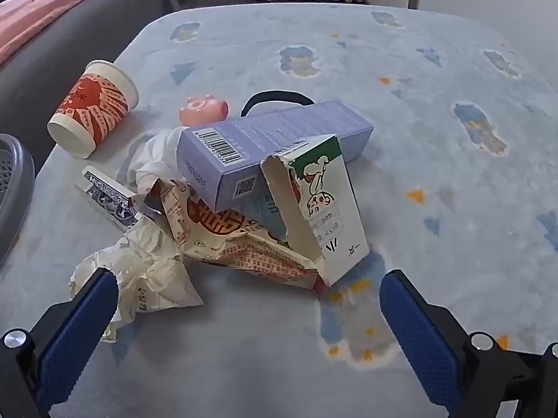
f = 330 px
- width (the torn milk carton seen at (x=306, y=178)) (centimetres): 4.3
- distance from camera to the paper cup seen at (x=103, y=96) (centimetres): 28.0
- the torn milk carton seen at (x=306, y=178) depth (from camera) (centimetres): 16.3
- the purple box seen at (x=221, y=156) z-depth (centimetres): 17.5
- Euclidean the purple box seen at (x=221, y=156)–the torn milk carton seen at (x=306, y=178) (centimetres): 4.7
